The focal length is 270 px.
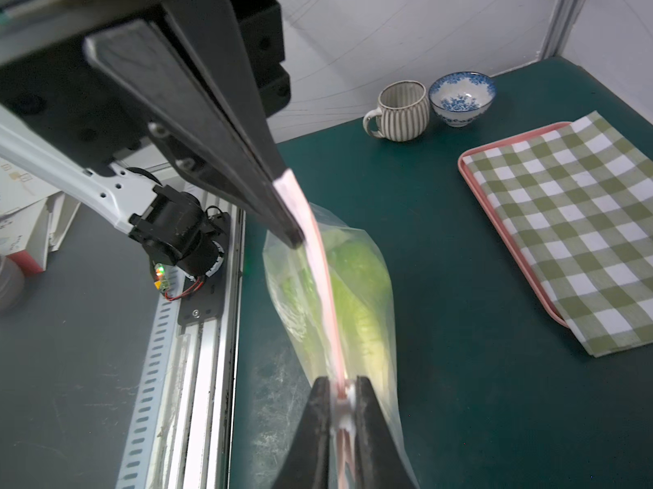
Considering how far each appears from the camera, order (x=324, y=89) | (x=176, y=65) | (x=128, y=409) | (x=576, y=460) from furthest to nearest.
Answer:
(x=324, y=89) → (x=128, y=409) → (x=576, y=460) → (x=176, y=65)

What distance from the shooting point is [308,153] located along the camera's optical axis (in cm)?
60.8

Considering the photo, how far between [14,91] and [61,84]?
0.036ft

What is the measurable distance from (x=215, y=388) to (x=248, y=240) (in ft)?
0.750

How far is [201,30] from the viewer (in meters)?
0.085

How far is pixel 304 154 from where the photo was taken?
609mm

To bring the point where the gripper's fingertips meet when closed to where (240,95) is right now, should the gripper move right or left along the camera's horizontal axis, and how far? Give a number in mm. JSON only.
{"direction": "left", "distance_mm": 32}

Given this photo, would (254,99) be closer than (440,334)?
Yes

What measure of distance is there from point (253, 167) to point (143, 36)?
45mm

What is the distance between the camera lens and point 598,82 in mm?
521

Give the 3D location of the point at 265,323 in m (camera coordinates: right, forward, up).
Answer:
(-0.090, 0.420, -0.111)

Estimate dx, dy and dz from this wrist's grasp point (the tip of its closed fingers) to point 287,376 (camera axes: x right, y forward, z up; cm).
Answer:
(-5.6, 27.6, -11.6)

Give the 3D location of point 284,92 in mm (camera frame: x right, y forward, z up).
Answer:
(-21, 143, 74)

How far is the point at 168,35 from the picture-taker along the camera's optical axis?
8.6 cm

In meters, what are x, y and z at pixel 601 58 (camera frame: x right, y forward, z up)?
(0.528, 0.499, 0.333)

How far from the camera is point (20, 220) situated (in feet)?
2.053

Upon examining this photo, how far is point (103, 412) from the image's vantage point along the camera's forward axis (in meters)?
0.404

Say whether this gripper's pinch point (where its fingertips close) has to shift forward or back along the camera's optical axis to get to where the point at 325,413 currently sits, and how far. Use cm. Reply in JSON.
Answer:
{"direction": "back", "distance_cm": 1.9}

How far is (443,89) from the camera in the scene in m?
0.537

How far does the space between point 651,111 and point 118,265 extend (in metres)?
0.998

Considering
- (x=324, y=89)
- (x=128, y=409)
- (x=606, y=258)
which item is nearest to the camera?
(x=606, y=258)

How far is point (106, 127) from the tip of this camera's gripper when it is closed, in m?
0.127

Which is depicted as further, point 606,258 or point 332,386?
point 606,258

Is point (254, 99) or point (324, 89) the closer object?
point (254, 99)

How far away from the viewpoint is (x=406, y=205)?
1.556ft

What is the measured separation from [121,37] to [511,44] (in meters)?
0.738

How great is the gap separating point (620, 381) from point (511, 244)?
0.578 feet
